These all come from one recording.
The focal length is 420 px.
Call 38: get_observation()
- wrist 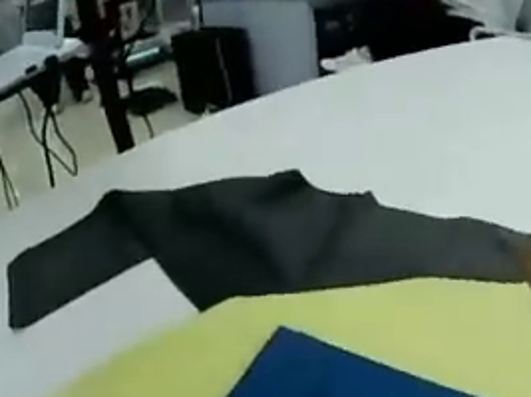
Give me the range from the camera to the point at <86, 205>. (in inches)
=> roughly 14.8 inches
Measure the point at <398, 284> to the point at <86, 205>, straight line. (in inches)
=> roughly 11.5 inches
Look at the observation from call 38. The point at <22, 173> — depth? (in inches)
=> roughly 96.1 inches
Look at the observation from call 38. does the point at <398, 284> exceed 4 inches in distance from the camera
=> yes
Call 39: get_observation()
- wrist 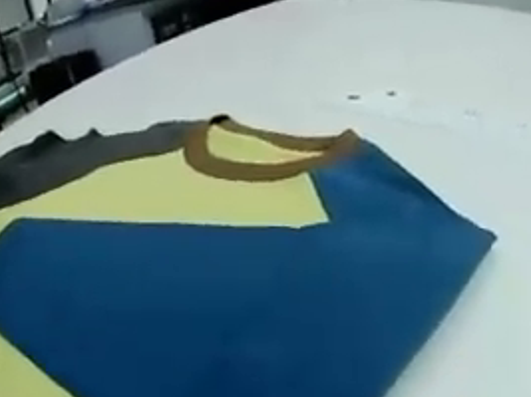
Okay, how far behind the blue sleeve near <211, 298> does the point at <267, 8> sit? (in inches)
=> roughly 26.8 inches
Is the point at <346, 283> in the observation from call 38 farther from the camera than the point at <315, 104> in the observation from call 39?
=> no
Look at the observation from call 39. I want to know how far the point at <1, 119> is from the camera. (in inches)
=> roughly 134.7 inches
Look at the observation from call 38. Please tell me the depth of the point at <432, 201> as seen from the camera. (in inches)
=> roughly 11.8 inches
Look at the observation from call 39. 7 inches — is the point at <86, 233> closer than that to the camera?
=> no
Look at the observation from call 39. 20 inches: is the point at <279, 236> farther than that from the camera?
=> no
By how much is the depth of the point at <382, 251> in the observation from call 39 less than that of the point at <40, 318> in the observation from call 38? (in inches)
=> 2.8 inches
